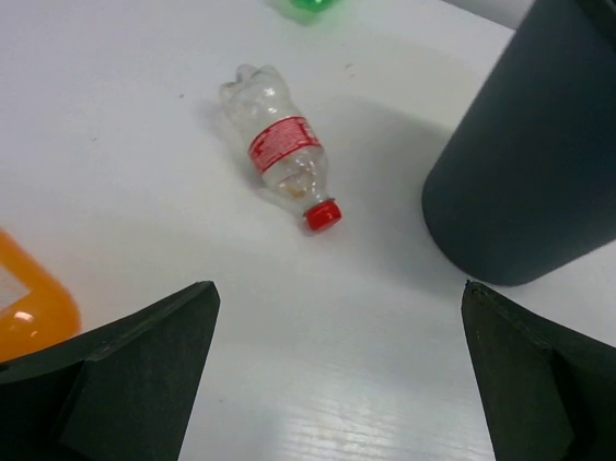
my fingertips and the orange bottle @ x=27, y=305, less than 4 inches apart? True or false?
False.

